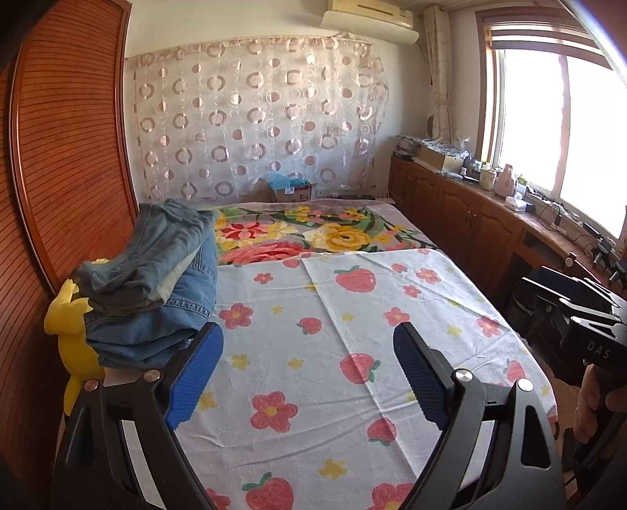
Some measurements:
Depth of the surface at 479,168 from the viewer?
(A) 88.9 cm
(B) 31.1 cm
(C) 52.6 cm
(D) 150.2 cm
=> (D)
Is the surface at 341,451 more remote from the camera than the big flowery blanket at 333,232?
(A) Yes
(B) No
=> (B)
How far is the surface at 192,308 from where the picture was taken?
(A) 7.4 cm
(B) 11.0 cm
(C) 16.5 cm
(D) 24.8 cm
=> (D)
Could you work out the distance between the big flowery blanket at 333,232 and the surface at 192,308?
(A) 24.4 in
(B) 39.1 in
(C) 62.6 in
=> (B)
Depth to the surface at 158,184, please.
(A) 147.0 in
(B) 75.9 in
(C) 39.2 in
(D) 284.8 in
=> (B)
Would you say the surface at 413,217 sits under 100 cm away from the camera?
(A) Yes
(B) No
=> (B)
